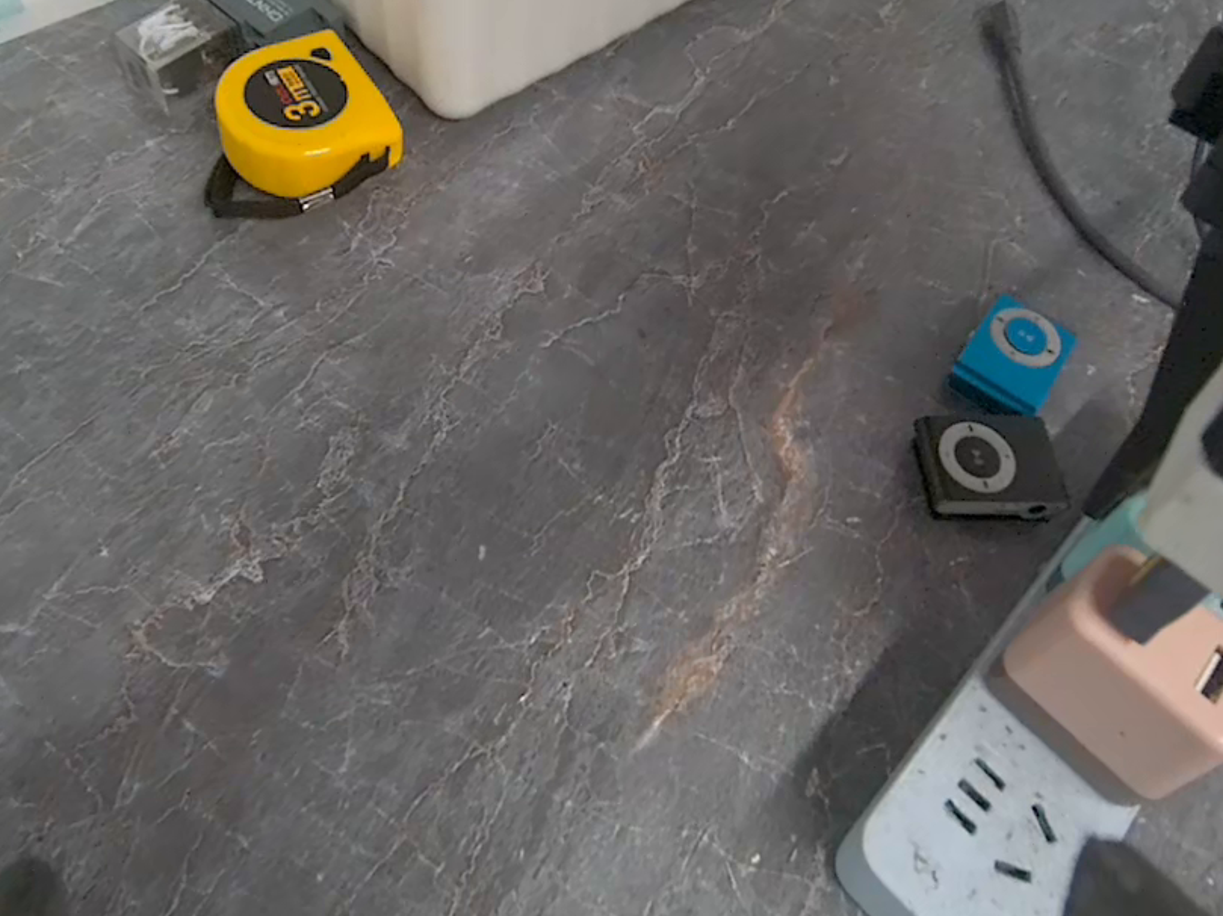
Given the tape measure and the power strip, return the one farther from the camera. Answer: the tape measure
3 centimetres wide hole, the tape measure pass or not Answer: no
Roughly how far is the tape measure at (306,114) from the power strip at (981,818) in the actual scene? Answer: 27.5 centimetres
